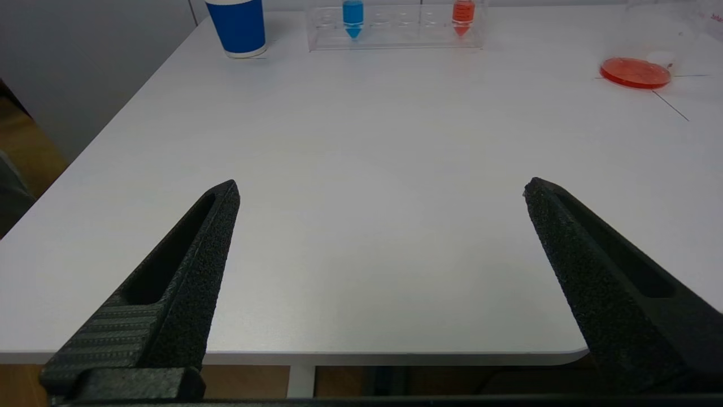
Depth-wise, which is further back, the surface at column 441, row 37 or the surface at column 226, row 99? the surface at column 441, row 37
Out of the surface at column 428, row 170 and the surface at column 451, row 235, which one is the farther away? the surface at column 428, row 170
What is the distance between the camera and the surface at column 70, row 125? about 83.7 centimetres
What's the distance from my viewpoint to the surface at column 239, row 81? about 45.7 centimetres
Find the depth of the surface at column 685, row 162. about 33.1 centimetres
